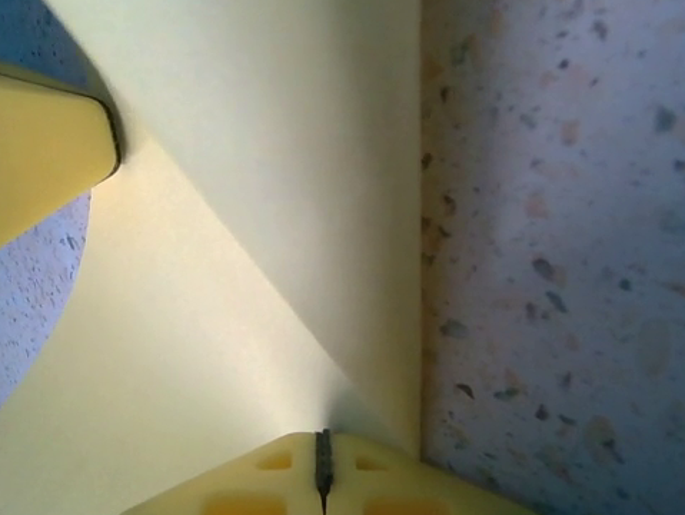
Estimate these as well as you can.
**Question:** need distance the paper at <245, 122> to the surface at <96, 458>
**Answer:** 132 mm

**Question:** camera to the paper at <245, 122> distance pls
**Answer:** 83 mm

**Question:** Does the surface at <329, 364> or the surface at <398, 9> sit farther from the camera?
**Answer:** the surface at <329, 364>

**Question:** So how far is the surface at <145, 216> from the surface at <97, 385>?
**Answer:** 67 mm

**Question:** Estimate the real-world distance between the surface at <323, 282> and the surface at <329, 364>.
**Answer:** 14 mm

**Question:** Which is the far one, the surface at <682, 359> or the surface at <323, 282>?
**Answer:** the surface at <323, 282>

